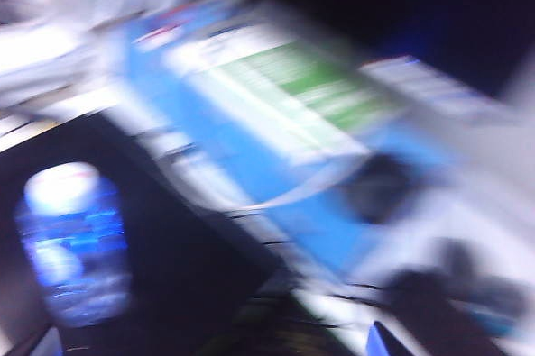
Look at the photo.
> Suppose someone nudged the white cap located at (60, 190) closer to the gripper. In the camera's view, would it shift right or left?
Right
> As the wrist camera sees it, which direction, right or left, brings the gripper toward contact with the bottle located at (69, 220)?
Left
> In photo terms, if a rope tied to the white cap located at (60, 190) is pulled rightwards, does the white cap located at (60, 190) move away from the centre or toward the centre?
Toward the centre
